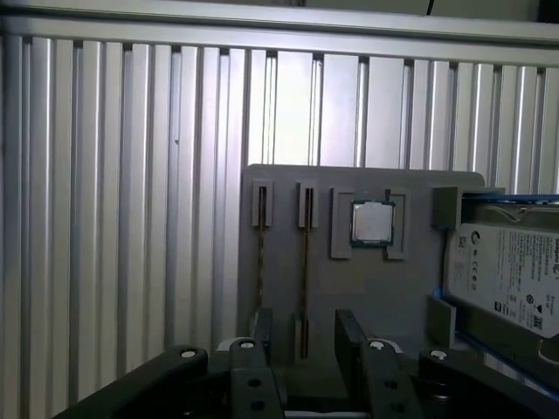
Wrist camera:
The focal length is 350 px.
Question: How far does the camera sit from the grey parts tray at (x=376, y=296)? (in mm)
Answer: 293

Question: Work out how far the grey parts tray at (x=376, y=296) is from the spot at (x=366, y=156). (in mm)
Answer: 119

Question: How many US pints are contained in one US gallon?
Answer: One US gallon contains eight US pints.

Question: Kindly provide the distance between the ram at (x=303, y=263) and the spot at (x=286, y=357). (in mm)
Answer: 82

Question: Please report the distance between the lens and the ram at (x=303, y=263). (in mm)
Answer: 288

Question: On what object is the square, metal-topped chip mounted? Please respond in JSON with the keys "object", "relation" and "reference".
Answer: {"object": "square chip", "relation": "on", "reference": "grey plate"}

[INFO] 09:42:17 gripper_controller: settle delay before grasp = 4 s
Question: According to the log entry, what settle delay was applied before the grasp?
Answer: 4 s

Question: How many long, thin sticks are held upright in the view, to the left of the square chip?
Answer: There are two long, thin sticks.

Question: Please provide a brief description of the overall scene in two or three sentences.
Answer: The photograph shows computer components arranged in a workspace with a ridged, silvery metal surface. Dark gripper fingers extend into view from the lower edge. The lighting is uneven, with a bright reflection on the metal near the top.

